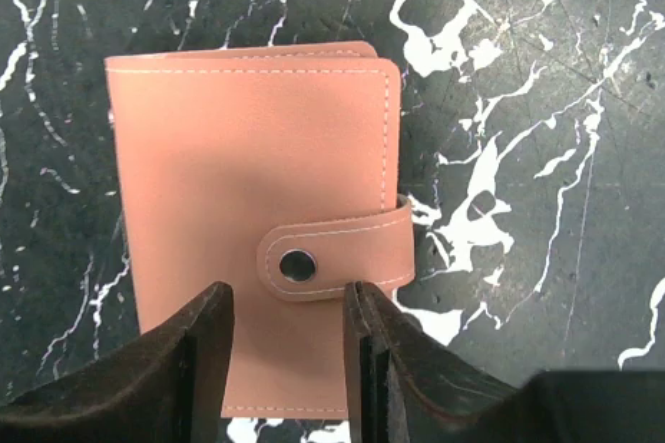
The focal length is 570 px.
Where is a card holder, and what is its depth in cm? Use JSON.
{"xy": [257, 154], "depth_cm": 14.1}
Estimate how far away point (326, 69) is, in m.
0.14
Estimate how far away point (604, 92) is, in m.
0.15
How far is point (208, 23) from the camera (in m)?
0.15
